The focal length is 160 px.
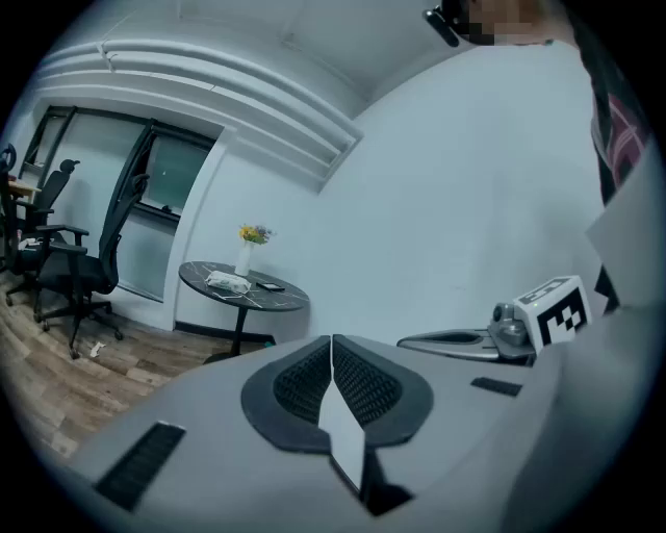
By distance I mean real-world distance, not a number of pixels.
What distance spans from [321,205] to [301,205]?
0.204 m

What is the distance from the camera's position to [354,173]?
106.1 cm

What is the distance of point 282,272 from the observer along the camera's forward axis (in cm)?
143.2

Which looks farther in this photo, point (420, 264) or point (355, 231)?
point (355, 231)

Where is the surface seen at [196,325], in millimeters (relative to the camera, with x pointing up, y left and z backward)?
(-557, 1193, -1075)

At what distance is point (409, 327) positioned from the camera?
1.644 ft

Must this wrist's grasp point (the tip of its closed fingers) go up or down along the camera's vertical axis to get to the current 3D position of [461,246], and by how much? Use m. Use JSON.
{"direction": "up", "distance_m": 0.106}

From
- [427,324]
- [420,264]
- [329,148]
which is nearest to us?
[427,324]

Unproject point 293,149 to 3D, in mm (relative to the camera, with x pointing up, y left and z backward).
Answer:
(1089, 359, -1295)

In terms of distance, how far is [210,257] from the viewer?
1.112 metres

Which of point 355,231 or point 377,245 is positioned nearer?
point 377,245

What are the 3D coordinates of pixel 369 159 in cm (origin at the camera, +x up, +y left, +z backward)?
(70.4, -26.4, -94.5)

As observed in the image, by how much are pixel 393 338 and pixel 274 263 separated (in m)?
1.177

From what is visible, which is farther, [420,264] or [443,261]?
[420,264]

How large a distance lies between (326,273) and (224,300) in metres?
0.626

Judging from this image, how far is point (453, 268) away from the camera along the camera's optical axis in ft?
1.412

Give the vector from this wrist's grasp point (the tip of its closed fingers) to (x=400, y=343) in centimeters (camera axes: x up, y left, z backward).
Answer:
(-2.5, -5.9, -2.5)

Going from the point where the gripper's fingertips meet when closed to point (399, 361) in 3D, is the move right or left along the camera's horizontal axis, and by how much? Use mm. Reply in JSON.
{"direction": "right", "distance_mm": 27}

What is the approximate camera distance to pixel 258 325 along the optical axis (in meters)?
1.362

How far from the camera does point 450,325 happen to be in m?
0.391

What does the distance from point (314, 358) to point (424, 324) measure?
20.35 inches

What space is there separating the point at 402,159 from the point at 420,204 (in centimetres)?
33.6

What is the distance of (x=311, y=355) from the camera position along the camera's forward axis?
0.279ft

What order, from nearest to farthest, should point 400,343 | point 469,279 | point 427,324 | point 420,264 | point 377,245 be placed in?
point 400,343, point 469,279, point 427,324, point 420,264, point 377,245

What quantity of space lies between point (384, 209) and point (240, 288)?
31.15 inches

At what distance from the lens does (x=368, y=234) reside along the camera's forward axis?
0.793 metres

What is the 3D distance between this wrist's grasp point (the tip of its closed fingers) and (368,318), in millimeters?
602
